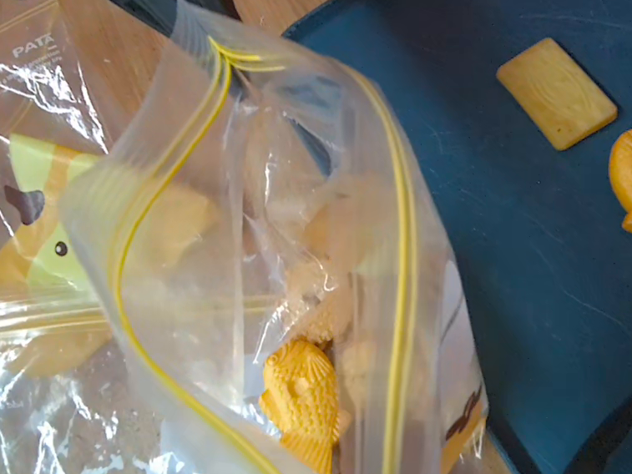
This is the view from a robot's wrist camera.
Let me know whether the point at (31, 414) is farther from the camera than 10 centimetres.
Yes
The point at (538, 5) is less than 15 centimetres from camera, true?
No
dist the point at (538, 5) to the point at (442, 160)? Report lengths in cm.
About 10.8 centimetres
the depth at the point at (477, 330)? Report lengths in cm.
About 25.8 centimetres
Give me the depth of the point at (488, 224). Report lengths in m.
About 0.274 metres
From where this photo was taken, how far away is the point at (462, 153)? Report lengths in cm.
About 29.1 centimetres
